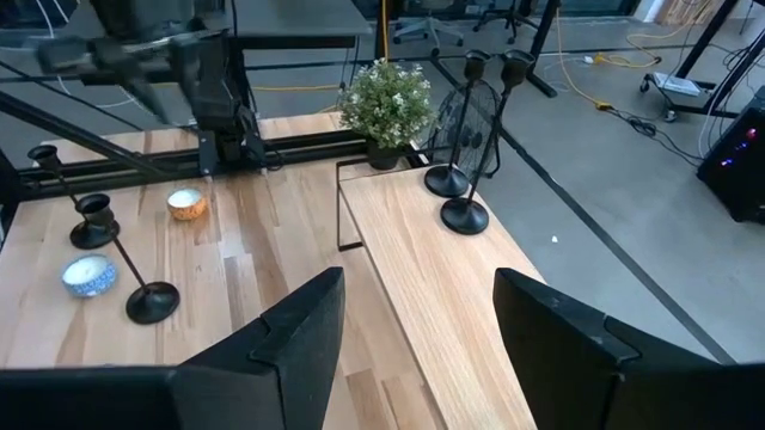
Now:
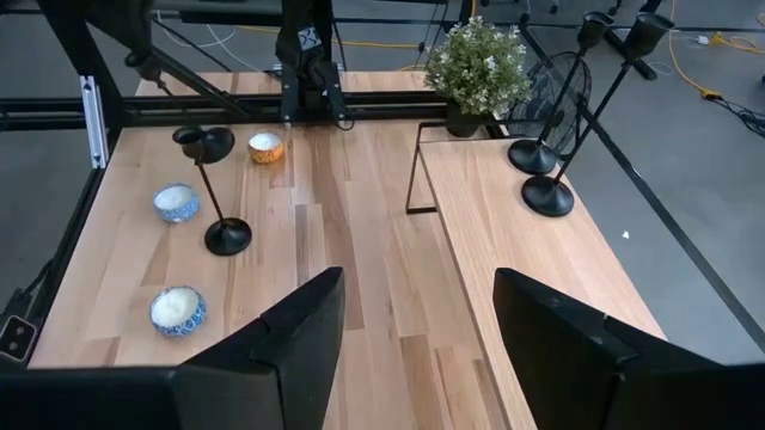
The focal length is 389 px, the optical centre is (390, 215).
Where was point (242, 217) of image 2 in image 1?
[167, 280]
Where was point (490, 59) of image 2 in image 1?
[398, 95]
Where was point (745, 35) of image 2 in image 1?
[621, 53]
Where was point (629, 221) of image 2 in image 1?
[555, 226]
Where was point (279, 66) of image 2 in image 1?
[193, 120]
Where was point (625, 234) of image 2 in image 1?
[554, 239]
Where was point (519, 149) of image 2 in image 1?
[433, 176]
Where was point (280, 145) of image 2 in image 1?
[202, 199]
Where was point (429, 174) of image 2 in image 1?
[352, 210]
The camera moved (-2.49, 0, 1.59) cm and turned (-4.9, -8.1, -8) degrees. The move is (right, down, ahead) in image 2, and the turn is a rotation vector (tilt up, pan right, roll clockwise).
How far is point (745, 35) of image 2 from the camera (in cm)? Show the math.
In image 1: (621, 53)
Lens distortion: small
With the camera's turn undone = (621, 53) rotated by (4.9, 8.1, 8) degrees = (741, 36)
Parallax in x = 741 - 745 = -4 px, too small to triangulate
Estimated depth ≈ 342.2 cm
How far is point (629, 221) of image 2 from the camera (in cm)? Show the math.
In image 1: (555, 226)
Lens distortion: small
With the camera's turn undone = (555, 226) rotated by (4.9, 8.1, 8) degrees = (623, 221)
Parallax in x = 623 - 629 = -6 px, too small to triangulate
Estimated depth ≈ 189.2 cm
